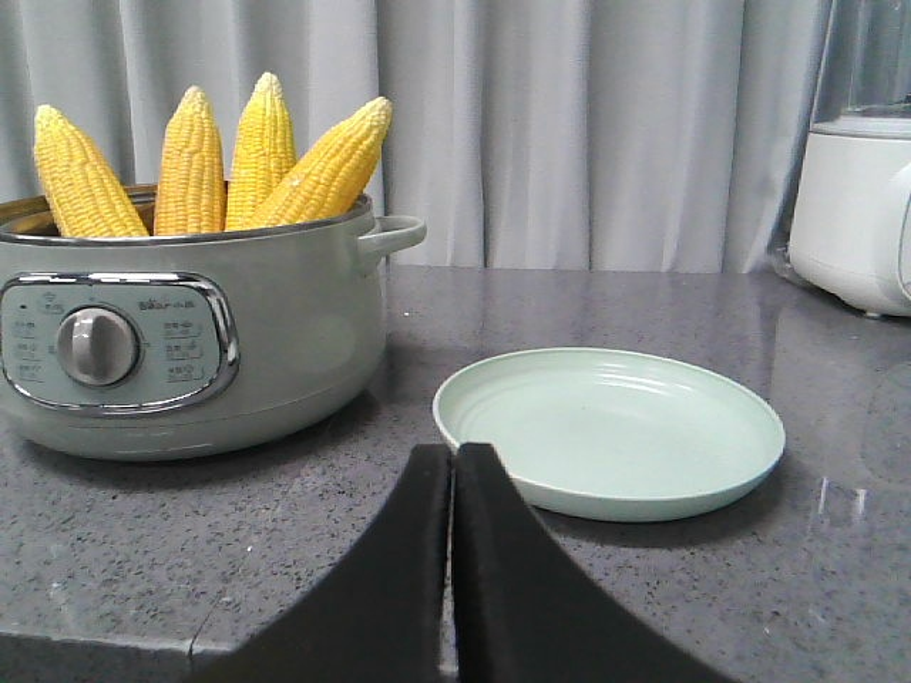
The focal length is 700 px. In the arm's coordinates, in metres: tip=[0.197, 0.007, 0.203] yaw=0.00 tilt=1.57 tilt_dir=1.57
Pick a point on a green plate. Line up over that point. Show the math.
Green plate: at (608, 429)
Where the gripper would land: below the image
Error right in the image ≈ 0.097 m
Error up in the image ≈ 0.278 m
Image right, in the arm's axes = (cos(yaw), sin(yaw)) = (cos(0.00), sin(0.00)) = (1.000, 0.000)
Image up, in the arm's axes = (-sin(yaw), cos(yaw)) = (0.000, 1.000)
Move = error right · image right + error up · image up = 0.097 · (1.000, 0.000) + 0.278 · (0.000, 1.000) = (0.097, 0.278) m
New position = tip + move = (0.197, 0.007) + (0.097, 0.278) = (0.294, 0.285) m
Length of the move = √(0.097² + 0.278²) = 0.294 m
Lined up before moving (within 0.02 m)? 0.294 ≥ 0.02, so no
